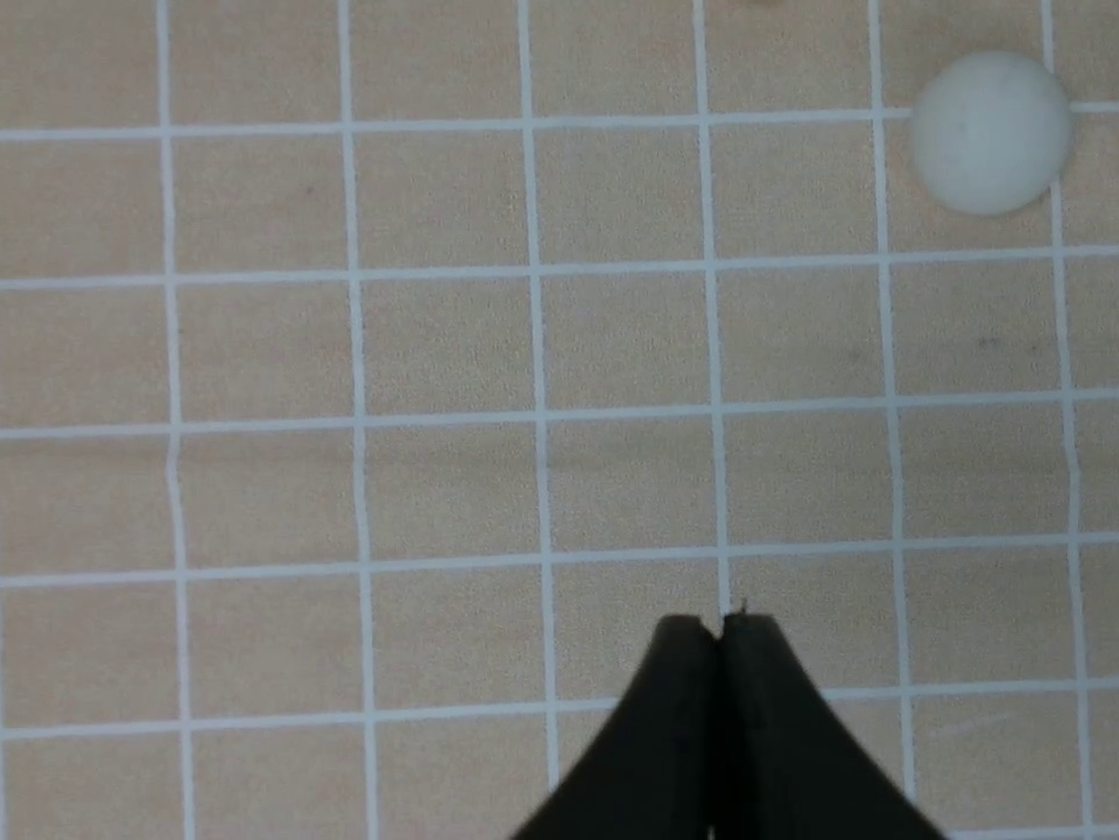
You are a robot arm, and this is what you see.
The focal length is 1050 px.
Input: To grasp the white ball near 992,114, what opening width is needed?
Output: 3.8 cm
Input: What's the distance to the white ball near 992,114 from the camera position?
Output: I'd say 25.2 cm.
